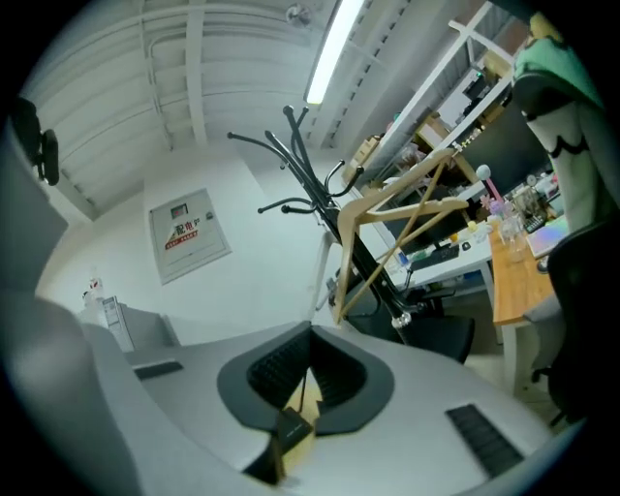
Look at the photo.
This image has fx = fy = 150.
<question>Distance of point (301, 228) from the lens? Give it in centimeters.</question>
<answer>111.3 centimeters</answer>
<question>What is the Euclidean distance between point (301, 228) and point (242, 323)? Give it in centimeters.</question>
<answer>75.8 centimeters</answer>
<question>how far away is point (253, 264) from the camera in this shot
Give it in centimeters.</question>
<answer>87.9 centimeters</answer>
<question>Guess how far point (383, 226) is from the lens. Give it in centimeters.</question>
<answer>160.1 centimeters</answer>
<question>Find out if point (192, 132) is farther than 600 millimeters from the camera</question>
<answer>yep</answer>
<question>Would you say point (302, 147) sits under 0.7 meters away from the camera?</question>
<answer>yep</answer>
